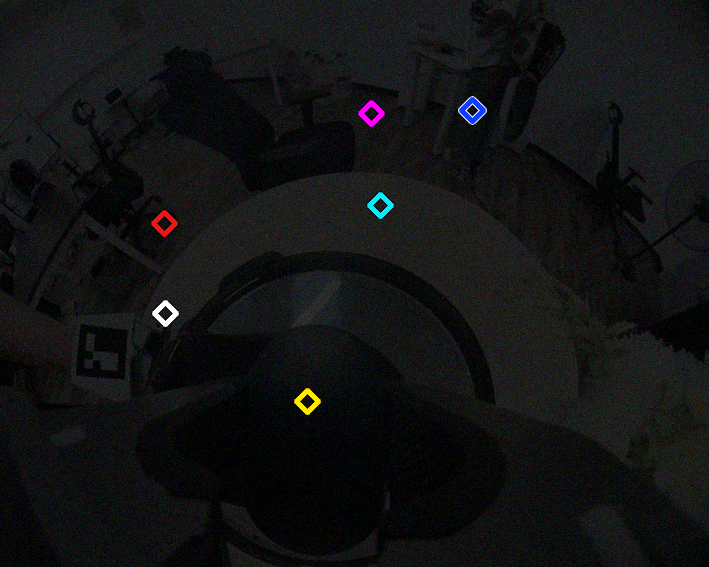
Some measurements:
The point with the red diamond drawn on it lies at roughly 1341 mm from the camera.
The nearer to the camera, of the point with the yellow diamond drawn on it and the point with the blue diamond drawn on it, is the point with the yellow diamond drawn on it.
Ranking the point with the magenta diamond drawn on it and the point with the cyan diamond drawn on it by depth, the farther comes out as the point with the magenta diamond drawn on it.
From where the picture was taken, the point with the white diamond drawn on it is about 354 mm away.
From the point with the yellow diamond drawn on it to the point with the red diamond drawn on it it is 2105 mm.
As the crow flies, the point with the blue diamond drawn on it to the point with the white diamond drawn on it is 1967 mm.
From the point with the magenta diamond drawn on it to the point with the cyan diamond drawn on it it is 2182 mm.
